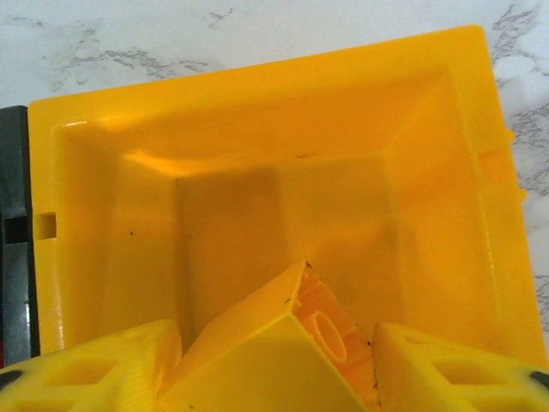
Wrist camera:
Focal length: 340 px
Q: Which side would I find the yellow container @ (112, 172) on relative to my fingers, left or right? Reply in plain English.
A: To grasp the yellow container @ (112, 172), the jaws have to slide left.
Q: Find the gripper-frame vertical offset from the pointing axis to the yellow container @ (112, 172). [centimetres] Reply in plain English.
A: For the arm to point straight at the yellow container @ (112, 172), its up/down shift in the gripper's own frame is 3.7 centimetres up.
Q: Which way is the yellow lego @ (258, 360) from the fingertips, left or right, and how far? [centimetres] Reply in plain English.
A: The left/right displacement of the yellow lego @ (258, 360) relative to the tool tip is 0.4 centimetres left.
